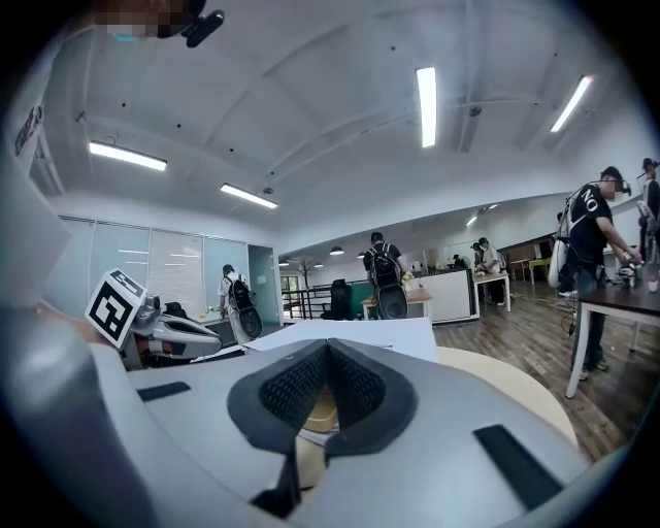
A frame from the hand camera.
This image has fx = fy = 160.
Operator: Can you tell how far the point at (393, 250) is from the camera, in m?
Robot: That's 1.932m.
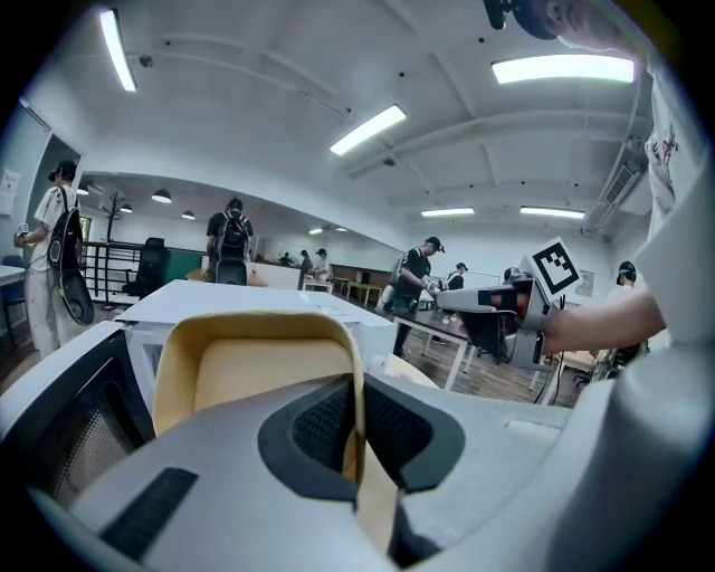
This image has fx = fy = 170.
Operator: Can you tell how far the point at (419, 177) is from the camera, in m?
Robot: That's 3.260m.
